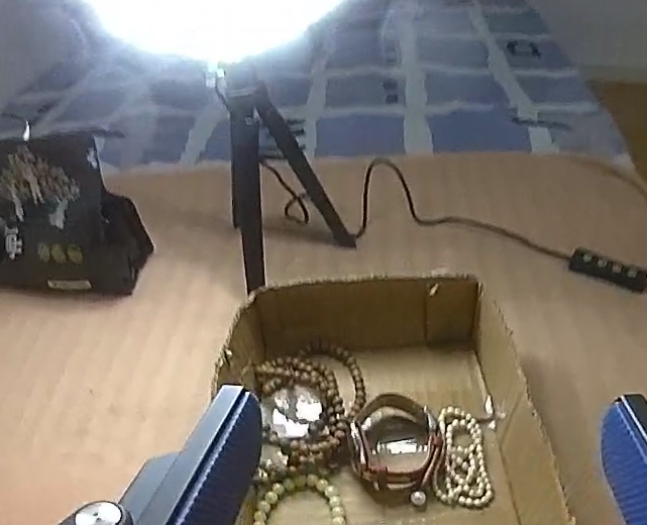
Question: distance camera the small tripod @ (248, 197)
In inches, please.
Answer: 19

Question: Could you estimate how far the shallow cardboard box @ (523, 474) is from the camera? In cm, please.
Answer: 32

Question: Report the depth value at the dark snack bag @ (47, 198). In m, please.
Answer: 0.50

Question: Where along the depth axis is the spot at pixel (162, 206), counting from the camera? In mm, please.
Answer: 637

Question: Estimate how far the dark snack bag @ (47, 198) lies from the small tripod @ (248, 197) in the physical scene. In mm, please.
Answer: 181

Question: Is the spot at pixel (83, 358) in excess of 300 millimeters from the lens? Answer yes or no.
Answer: Yes

